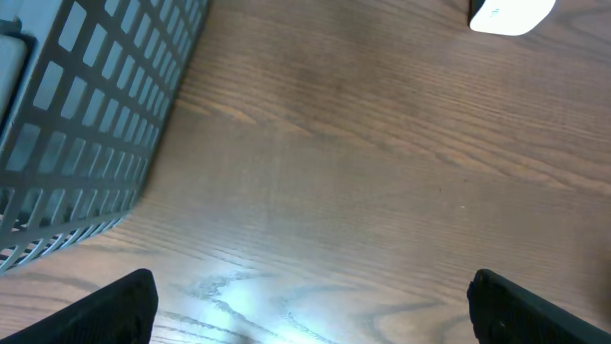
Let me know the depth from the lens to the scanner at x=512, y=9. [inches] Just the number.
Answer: 16.1
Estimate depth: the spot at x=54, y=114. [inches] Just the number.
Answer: 7.2
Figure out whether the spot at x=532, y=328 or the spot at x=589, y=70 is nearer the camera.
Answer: spot at x=532, y=328
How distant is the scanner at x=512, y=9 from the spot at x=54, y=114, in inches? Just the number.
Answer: 19.5
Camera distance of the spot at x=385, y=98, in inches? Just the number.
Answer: 17.3
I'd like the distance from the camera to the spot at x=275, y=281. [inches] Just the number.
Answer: 16.1
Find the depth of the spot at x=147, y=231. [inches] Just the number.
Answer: 15.9
